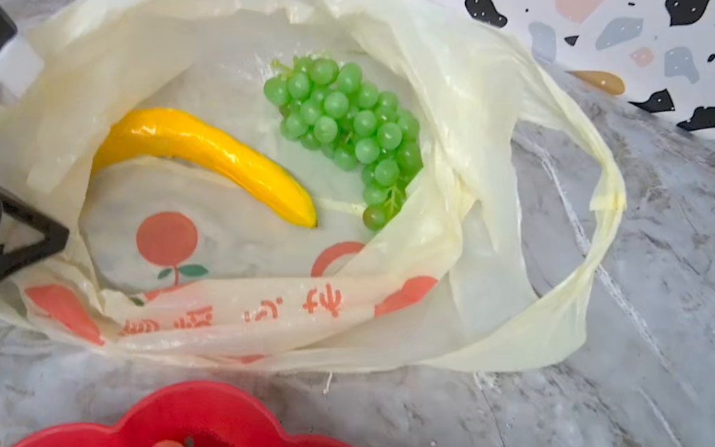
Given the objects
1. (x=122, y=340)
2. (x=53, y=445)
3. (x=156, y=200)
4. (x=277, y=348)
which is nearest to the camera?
(x=53, y=445)

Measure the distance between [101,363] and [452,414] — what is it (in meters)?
0.227

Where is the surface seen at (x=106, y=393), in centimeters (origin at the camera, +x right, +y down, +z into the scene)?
(-15.3, 9.6, 26.0)

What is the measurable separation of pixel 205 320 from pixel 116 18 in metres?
0.173

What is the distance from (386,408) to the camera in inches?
11.99

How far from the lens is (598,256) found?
297mm

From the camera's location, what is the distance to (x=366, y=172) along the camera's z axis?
0.389 meters

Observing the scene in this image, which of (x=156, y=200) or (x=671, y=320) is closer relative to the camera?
(x=156, y=200)

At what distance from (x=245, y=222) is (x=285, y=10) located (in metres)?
0.142

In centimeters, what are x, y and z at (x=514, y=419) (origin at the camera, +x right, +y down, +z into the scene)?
(10.0, 12.2, 32.5)

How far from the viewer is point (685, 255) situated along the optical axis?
1.463 ft

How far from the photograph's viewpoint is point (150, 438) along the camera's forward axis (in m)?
0.222

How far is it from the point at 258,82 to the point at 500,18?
29.3 centimetres

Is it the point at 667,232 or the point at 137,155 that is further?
the point at 667,232

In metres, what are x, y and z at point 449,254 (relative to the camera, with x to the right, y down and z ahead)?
(0.051, 0.018, 0.293)

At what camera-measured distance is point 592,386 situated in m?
0.354

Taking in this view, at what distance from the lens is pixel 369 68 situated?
40.9 centimetres

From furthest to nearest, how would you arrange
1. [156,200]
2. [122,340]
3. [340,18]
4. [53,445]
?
[156,200]
[340,18]
[122,340]
[53,445]

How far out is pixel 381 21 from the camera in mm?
295

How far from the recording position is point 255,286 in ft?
0.911

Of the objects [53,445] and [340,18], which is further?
[340,18]

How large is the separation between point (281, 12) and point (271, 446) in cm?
28.1

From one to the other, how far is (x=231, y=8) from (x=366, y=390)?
0.836 ft
